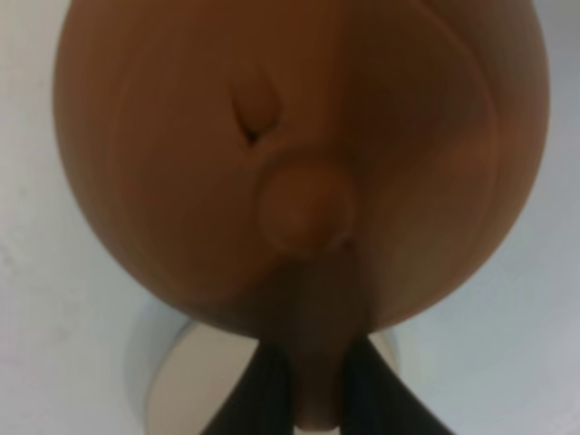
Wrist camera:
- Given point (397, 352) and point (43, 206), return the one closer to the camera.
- Point (43, 206)
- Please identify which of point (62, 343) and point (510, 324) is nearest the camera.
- Point (62, 343)
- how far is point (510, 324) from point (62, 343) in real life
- 0.201 m
